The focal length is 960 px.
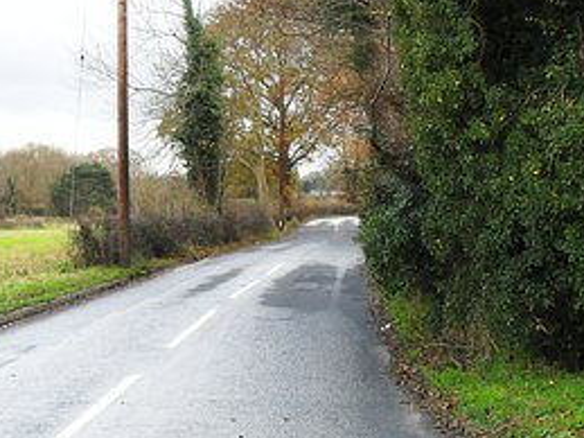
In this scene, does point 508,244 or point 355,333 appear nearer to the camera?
point 508,244

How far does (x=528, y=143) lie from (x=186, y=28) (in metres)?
31.4

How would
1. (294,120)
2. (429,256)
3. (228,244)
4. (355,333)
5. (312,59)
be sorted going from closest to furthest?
(429,256)
(355,333)
(312,59)
(228,244)
(294,120)

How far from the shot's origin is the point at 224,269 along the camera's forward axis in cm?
3157

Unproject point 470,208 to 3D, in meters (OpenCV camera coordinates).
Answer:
(2.01, -0.10, 10.97)

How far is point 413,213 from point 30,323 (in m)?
8.52

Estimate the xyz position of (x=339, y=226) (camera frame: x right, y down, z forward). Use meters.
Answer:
(3.25, 0.62, 66.67)

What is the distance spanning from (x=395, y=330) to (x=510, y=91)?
23.2 ft

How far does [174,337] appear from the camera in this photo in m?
15.9

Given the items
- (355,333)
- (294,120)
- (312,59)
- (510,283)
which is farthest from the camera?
(294,120)

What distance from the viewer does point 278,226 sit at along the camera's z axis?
59.8 m

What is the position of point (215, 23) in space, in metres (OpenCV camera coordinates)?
(-3.43, -8.58, 43.63)

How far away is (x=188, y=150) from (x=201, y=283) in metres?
15.6

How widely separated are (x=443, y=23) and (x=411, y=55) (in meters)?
0.48

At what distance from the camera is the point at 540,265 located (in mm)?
9944

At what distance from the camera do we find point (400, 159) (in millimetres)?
15405

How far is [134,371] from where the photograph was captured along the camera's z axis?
12652mm

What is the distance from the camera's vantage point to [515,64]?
1086 cm

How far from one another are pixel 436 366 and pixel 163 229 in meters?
23.9

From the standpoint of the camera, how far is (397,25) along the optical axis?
39.0 ft

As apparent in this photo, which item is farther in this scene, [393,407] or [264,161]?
[264,161]

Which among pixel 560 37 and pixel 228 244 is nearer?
pixel 560 37

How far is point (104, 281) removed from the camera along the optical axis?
2618 centimetres
